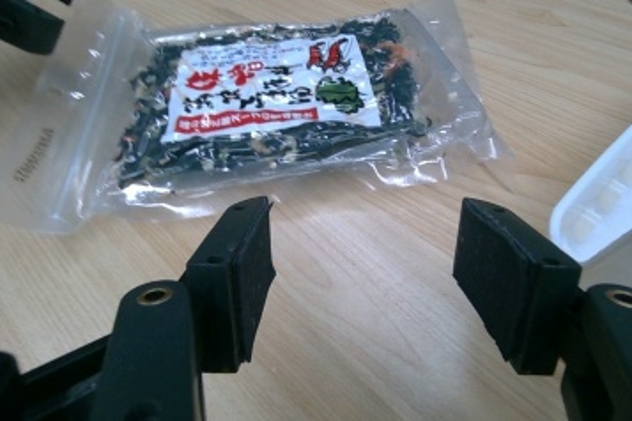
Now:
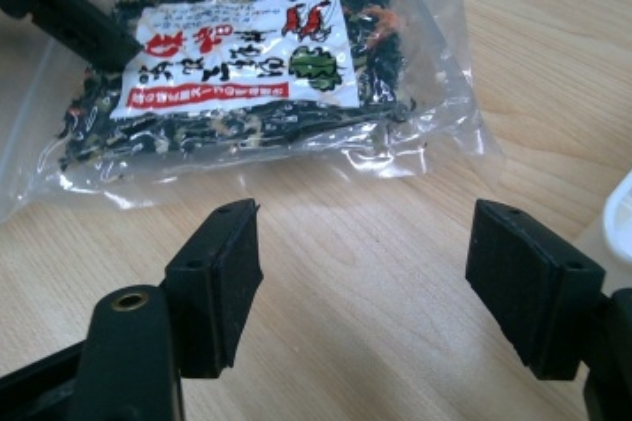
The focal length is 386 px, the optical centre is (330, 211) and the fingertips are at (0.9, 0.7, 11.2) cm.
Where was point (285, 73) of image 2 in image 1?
[313, 100]
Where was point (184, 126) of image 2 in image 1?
[228, 146]
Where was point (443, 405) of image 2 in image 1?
out of view
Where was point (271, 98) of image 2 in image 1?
[303, 120]
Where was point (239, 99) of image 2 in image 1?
[275, 123]
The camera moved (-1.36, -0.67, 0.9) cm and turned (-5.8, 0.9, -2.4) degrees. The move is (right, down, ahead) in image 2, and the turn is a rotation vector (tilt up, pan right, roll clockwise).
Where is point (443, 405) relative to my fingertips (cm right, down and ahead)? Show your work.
Match in image 1: out of view, so can't triangulate
Depth ~ 13.5 cm
Right of the camera = (x - centre x) * depth / focal length = (443 - 330) * 13.5 / 386 = 4.0 cm
Down from the camera = (y - centre y) * depth / focal length = (405 - 211) * 13.5 / 386 = 6.8 cm
Offset = (right, down, depth) - fingertips = (4.0, 6.8, 13.5) - (0.9, 0.7, 11.2) = (3.1, 6.1, 2.3) cm
Between the fingers? no
